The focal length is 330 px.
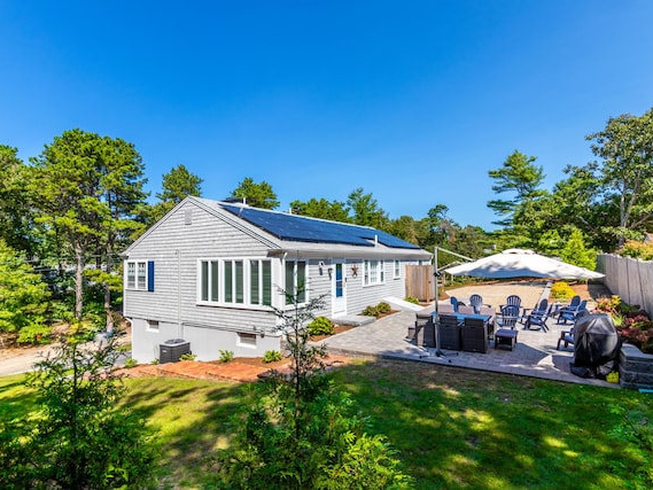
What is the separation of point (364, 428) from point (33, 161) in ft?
96.5

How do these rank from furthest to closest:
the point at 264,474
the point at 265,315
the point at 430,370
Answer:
the point at 265,315 → the point at 430,370 → the point at 264,474

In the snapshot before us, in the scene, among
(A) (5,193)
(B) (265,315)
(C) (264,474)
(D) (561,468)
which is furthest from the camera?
(A) (5,193)

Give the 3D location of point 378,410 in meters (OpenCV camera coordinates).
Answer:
(0.89, 2.85, 5.60)

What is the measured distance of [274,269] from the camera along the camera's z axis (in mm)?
10956

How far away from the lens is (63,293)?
2673 centimetres

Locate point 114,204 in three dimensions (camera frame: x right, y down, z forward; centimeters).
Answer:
(-1696, -320, 2605)

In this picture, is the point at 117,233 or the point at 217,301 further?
the point at 117,233

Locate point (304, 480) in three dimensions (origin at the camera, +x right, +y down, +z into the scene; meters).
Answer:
(-0.15, 1.62, 2.24)

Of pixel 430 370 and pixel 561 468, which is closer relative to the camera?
pixel 561 468

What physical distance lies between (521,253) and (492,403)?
198 inches

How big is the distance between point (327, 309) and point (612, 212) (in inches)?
1233

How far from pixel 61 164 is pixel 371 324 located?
74.5ft

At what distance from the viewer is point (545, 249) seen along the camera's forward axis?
2940cm

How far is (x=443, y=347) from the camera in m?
9.25

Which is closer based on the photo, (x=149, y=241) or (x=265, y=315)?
(x=265, y=315)

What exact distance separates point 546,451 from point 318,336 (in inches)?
300

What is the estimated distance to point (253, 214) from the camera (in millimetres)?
13452

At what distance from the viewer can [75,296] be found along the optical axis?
26098 millimetres

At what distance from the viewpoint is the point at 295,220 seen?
15.7 m

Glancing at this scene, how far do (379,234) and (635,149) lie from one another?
77.1 ft

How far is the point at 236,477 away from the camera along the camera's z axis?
2.35 metres

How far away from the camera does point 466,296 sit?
20529 millimetres
